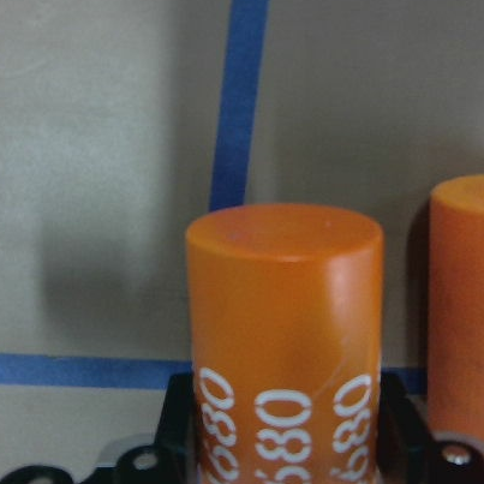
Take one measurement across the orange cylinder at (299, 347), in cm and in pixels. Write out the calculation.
Actual size ≈ 4.3 cm
Edge pixels: (193, 347), (380, 347)
Apparent size = 380 − 193 = 187 px
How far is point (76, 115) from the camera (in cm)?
15.1
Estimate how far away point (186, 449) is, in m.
0.123
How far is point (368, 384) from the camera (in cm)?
12.7
